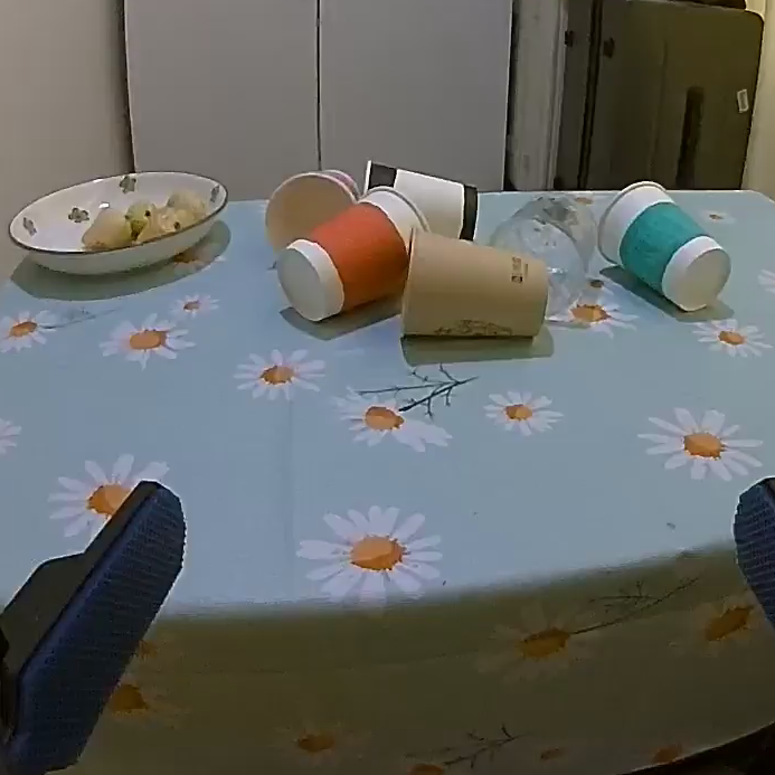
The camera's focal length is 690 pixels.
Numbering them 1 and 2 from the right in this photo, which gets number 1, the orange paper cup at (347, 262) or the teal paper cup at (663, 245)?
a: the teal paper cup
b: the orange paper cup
a
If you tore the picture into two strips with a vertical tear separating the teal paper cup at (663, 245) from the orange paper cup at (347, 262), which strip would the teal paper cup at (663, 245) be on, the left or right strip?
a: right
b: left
a
